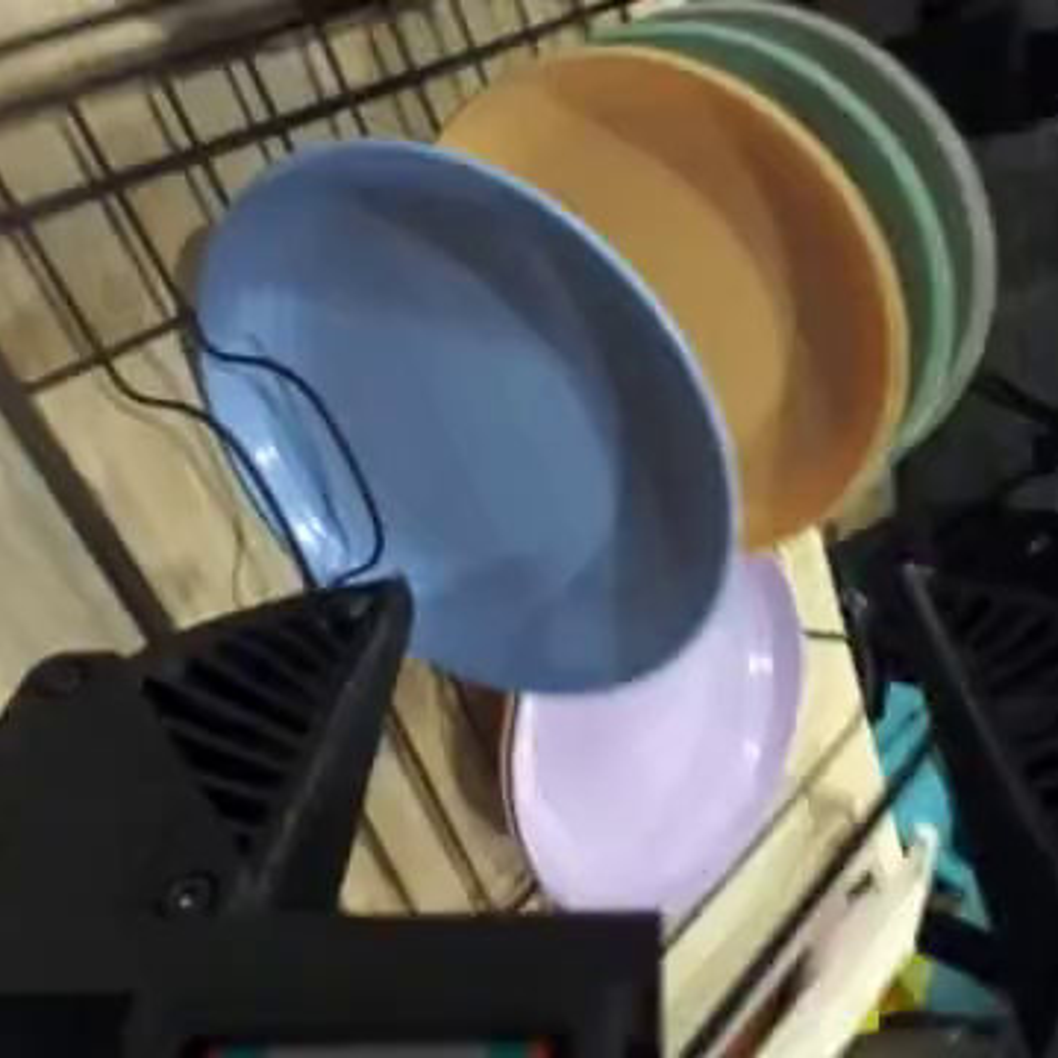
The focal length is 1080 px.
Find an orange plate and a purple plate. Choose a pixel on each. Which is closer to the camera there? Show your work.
Orange plate: pixel (668, 151), depth ≈ 32.7 cm
Purple plate: pixel (648, 759), depth ≈ 47.0 cm
Comparison: 32.7 < 47.0
Closer: orange plate
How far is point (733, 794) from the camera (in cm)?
49.7
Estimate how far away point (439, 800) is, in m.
0.426
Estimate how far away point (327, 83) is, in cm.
35.5
